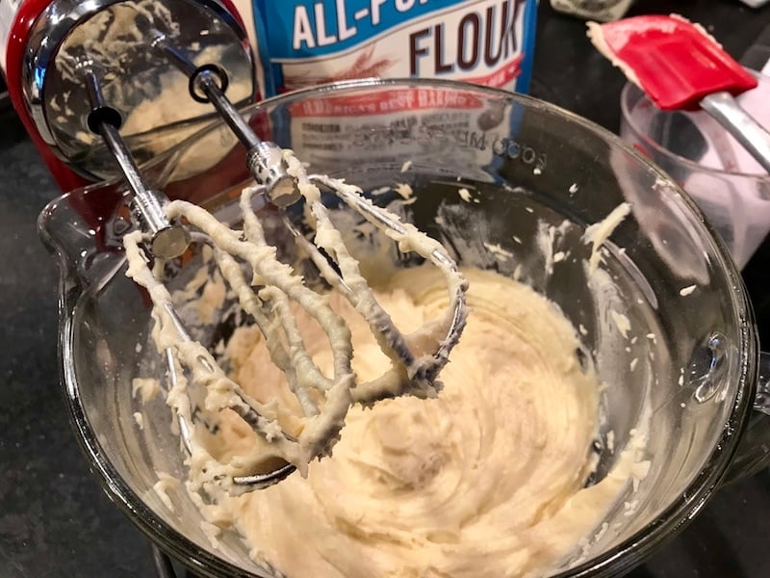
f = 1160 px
distance the beater shaft at (135, 179) to the red silicone spatula head at (671, 59): 24.2 centimeters
point (516, 153) distance from point (84, 424): 19.5 centimeters
the red silicone spatula head range from camera: 49.6 centimeters
which nearer point (12, 250) vs the beater shaft at (135, 179): the beater shaft at (135, 179)
